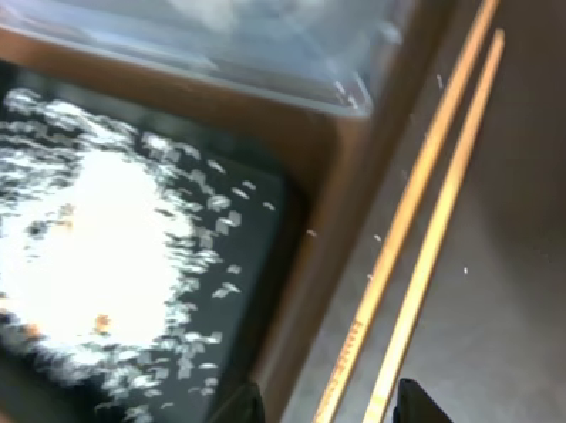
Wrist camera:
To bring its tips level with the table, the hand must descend 4.8 inches.
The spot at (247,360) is 0.0 inches above the table.
